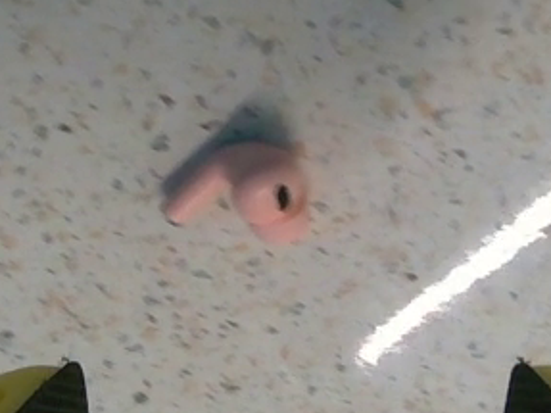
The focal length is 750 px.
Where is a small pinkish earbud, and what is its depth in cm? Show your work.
Pixel: (262, 175)
Endpoints: (189, 177), (306, 200)
Apparent span = sqrt((306 - 189)^2 + (200 - 177)^2) = 119 px
Actual span ≈ 2.5 cm
Distance = focal length * actual span / apparent span = 750 * 2.5 / 119 = 15.8 cm
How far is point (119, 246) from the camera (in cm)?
17.1
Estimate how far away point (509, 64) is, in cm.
14.2
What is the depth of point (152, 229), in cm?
16.8
